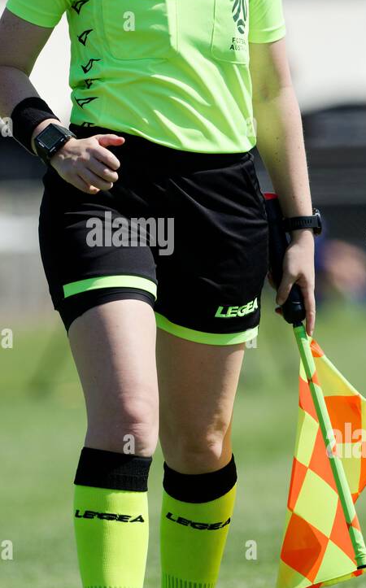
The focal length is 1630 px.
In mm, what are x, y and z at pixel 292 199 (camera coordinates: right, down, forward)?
(267, -230, 3979)

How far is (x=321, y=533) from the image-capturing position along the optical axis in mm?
3813

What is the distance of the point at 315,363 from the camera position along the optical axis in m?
3.99

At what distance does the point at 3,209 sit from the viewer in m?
21.3

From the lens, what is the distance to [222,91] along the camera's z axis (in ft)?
12.1

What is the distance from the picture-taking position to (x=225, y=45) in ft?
12.0

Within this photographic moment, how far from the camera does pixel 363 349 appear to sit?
651 inches

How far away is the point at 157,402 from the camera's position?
349 cm

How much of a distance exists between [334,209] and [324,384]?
18.6 meters

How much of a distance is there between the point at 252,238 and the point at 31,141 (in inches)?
22.2

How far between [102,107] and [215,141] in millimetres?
268

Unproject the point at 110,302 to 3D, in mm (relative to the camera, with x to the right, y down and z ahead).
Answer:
(-153, 19, 3429)

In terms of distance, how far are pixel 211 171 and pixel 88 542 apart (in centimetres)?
87

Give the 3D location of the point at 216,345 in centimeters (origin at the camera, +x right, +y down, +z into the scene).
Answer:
(8, 12, 372)

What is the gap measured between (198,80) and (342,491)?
1019mm

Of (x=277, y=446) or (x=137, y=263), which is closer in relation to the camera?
(x=137, y=263)

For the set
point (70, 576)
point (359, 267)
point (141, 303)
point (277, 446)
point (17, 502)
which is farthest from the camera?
point (359, 267)

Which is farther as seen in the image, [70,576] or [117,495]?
[70,576]

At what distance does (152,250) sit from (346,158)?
24.3m

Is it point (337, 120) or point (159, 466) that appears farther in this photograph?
point (337, 120)

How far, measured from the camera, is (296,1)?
30.2 meters

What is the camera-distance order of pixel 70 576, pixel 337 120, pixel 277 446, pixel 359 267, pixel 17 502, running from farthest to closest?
pixel 337 120 → pixel 359 267 → pixel 277 446 → pixel 17 502 → pixel 70 576

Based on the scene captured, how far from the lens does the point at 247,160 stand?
3.77 m
